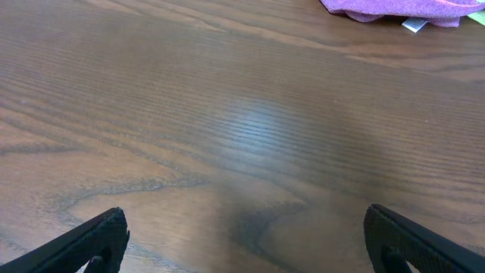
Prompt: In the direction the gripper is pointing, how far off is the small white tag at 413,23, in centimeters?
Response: 27.9 centimeters more.

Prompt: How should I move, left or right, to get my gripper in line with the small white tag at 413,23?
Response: Right, as far as I can tell.

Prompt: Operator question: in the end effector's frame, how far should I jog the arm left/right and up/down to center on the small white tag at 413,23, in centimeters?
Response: You'd move 22.4 centimeters to the right and 7.2 centimeters up.

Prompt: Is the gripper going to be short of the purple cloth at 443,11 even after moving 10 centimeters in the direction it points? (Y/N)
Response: Y

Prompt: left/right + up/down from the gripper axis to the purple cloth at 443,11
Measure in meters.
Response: To center the purple cloth at 443,11 on the tool axis, the gripper moves 0.231 meters to the right and 0.084 meters up.

